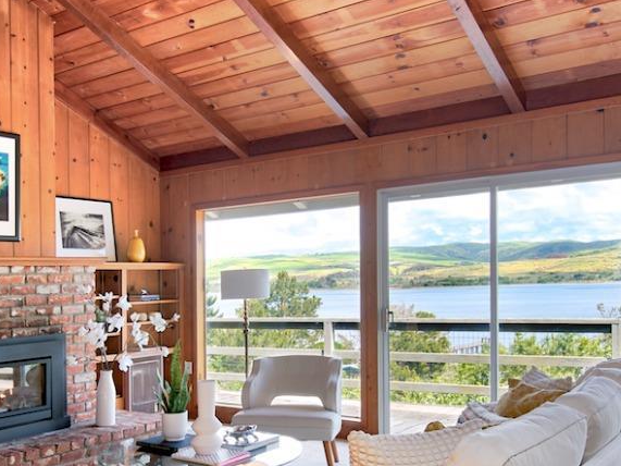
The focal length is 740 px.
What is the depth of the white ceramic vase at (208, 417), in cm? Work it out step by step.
Opposite edges: (210, 379), (206, 454)
Actual size ≈ 36.1 cm
Size in pixels = sqrt((210 - 206)^2 + (454 - 379)^2) = 75 px
Depth = focal length * actual size / size in pixels = 740 * 36.1 / 75 = 356.2 cm
